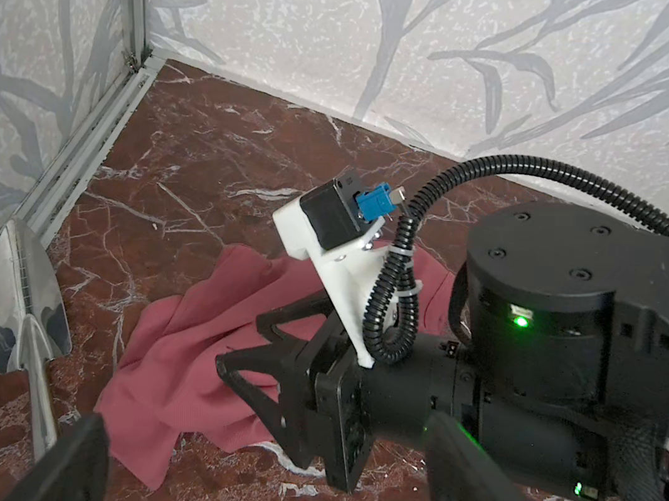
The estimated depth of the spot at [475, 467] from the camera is 8 centimeters.
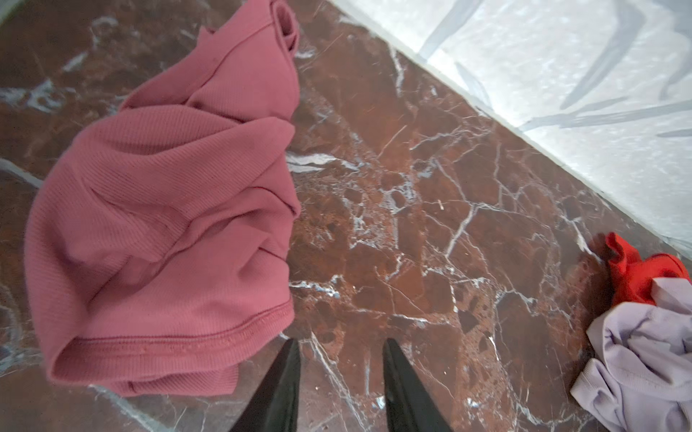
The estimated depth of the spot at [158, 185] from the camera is 14 centimeters.
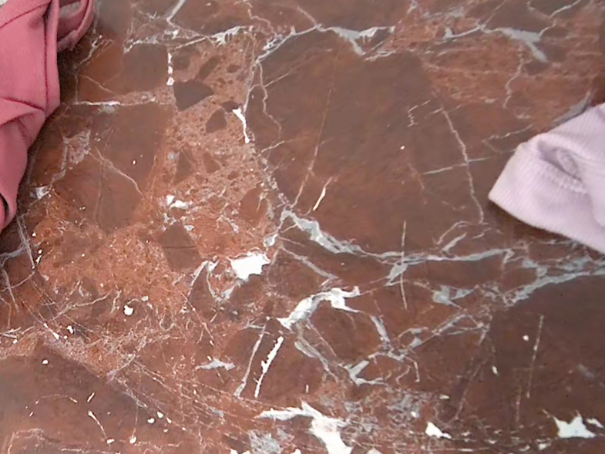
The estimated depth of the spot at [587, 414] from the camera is 25 centimeters.
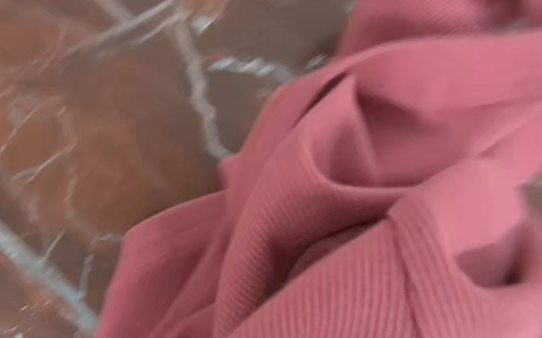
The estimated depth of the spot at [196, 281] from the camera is 16 centimeters.
